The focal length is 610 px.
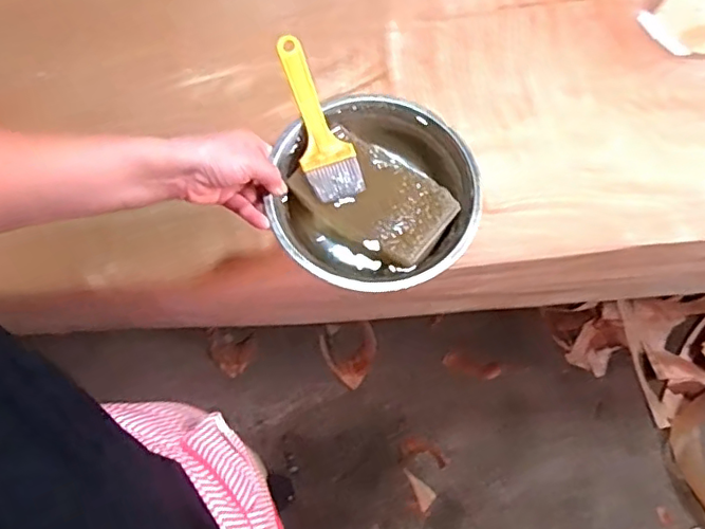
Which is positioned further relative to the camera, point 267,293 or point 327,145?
point 267,293

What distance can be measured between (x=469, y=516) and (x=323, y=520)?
31.6cm

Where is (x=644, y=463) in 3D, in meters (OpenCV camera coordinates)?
(0.647, 0.442, 1.346)

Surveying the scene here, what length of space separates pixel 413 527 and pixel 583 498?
0.379 meters

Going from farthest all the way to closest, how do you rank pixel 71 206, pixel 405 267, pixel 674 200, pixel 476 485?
pixel 476 485 → pixel 674 200 → pixel 405 267 → pixel 71 206

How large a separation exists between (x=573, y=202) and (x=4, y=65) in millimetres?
712

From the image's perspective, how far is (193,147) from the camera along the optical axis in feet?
1.547

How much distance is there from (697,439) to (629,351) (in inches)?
9.29

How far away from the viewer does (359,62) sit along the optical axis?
2.453ft

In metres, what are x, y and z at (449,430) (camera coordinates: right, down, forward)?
(0.219, 0.373, 1.367)

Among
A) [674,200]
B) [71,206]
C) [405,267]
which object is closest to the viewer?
[71,206]

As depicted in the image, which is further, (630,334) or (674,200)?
(630,334)

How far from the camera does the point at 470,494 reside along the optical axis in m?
1.325

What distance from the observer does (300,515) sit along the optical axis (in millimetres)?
1295

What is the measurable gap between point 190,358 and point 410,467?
547 mm

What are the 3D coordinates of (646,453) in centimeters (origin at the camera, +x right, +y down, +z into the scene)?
(65.4, 42.0, 135.1)

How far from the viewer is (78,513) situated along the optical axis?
26.8 cm

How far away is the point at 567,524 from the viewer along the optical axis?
4.325 ft

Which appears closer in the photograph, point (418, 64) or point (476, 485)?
point (418, 64)

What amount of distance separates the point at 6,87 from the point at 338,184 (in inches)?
18.59

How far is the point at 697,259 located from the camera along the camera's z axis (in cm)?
78.3

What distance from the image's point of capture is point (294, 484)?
131.6 cm

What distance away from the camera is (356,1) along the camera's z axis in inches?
29.64
